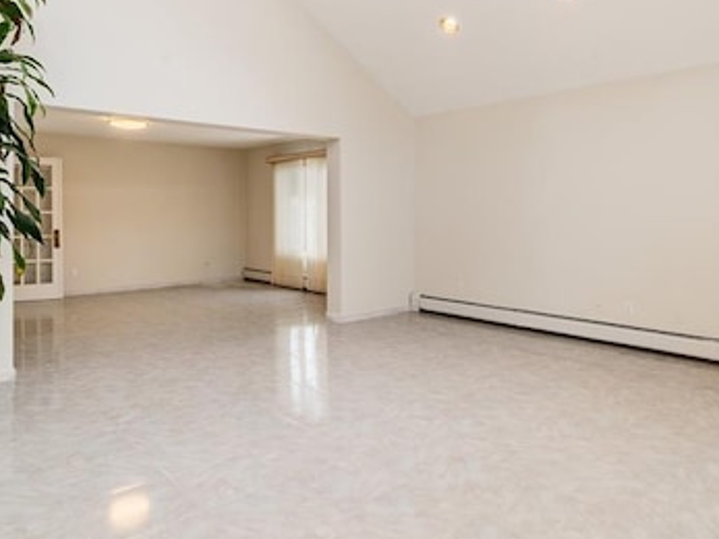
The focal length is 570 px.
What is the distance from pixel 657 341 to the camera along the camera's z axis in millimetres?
4839

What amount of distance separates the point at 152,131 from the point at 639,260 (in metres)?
5.50

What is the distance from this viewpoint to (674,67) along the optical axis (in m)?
4.51

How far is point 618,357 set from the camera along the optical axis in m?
4.79

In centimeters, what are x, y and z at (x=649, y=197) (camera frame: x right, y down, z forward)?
(257, -64, 481)

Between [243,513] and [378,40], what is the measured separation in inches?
190

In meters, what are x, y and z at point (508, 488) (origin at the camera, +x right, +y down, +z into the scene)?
(0.68, 0.97, 2.58)

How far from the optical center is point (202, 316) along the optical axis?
7.02m

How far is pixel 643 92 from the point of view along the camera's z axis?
15.6 feet

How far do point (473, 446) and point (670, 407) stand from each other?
1.46 metres

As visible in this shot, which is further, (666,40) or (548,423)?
(666,40)

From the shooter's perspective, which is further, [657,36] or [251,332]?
[251,332]

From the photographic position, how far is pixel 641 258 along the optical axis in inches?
193

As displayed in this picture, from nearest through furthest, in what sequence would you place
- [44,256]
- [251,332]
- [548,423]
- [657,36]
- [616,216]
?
[548,423], [657,36], [616,216], [251,332], [44,256]

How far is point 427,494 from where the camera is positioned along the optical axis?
2.56 meters

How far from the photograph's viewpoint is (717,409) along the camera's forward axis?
3481 millimetres

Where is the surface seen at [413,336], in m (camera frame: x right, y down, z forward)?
(0.56, 0.65, 5.74)

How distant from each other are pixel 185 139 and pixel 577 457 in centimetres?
695

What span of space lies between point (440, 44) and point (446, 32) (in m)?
0.23

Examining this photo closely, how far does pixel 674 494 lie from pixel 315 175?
674 cm

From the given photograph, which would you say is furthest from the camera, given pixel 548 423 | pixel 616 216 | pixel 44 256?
pixel 44 256

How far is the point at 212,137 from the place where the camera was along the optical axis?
24.6ft

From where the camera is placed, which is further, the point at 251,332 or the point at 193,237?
the point at 193,237
